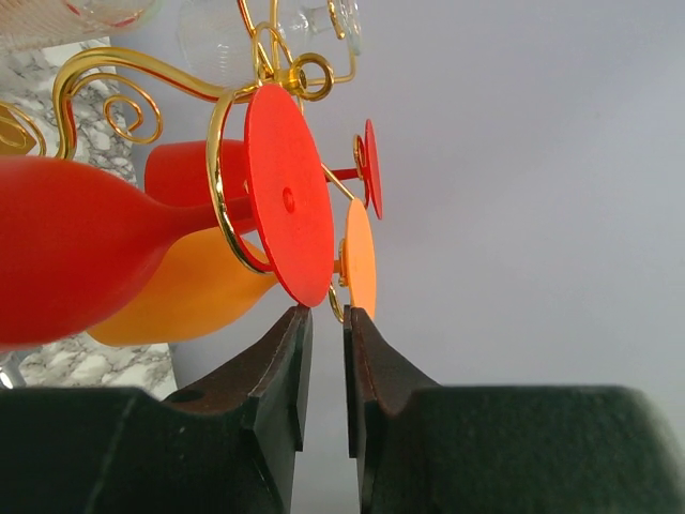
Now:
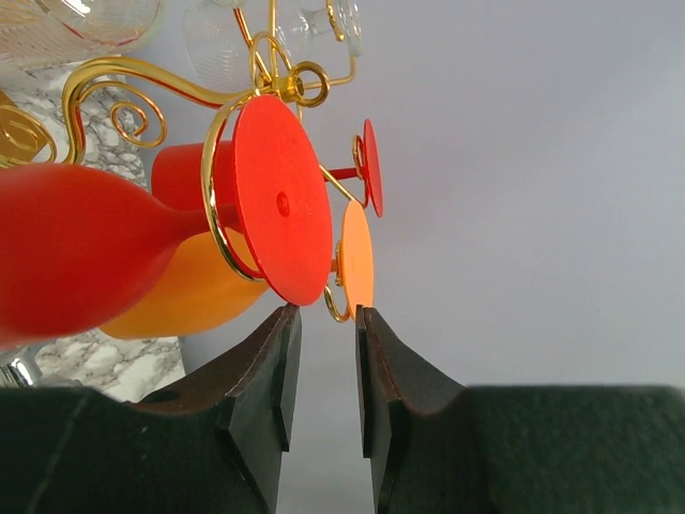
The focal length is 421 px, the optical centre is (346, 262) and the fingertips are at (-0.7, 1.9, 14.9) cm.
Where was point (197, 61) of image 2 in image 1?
[193, 57]
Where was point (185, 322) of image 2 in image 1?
[179, 328]
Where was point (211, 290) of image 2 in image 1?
[205, 293]
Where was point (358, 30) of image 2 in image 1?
[358, 29]
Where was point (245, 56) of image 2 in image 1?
[245, 48]
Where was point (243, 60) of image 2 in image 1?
[241, 54]
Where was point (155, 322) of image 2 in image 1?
[148, 328]
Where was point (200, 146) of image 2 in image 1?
[195, 142]
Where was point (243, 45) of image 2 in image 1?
[242, 38]
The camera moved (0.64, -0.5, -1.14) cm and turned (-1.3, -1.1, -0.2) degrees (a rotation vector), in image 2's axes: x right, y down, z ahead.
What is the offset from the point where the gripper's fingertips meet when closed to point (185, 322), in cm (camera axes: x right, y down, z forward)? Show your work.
Same point in image 1: (179, 328)
Lens distortion: small
Corrected for the turn = (179, 328) rotated by (1.3, 1.1, 0.2) degrees = (189, 317)
Shift in y = 317 - 322 = -5 px, too small to triangulate
Depth by eye ≈ 25.8 cm
Right of the camera = (x - centre x) * depth / focal length = (185 - 346) * 25.8 / 421 = -9.9 cm
Down from the camera = (y - centre y) * depth / focal length = (322 - 262) * 25.8 / 421 = 3.7 cm
From the fingertips = (right, down, depth) - fingertips = (-9.9, 3.7, 25.8) - (-0.7, 1.9, 14.9) = (-9.2, 1.8, 10.9) cm
If I closed now, would that point be between the fingertips? no
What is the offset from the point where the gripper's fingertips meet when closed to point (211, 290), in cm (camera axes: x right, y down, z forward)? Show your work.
Same point in image 1: (205, 293)
Lens distortion: small
Corrected for the turn = (205, 293) rotated by (1.3, 1.1, 0.2) degrees = (214, 283)
Shift in y = 283 - 290 = -7 px, too small to triangulate
Depth by eye ≈ 24.9 cm
Right of the camera = (x - centre x) * depth / focal length = (211 - 346) * 24.9 / 421 = -8.0 cm
Down from the camera = (y - centre y) * depth / focal length = (290 - 262) * 24.9 / 421 = 1.7 cm
From the fingertips = (right, down, depth) - fingertips = (-8.0, 1.7, 24.9) - (-0.7, 1.9, 14.9) = (-7.3, -0.2, 10.0) cm
If I closed now, would that point be between the fingertips? no
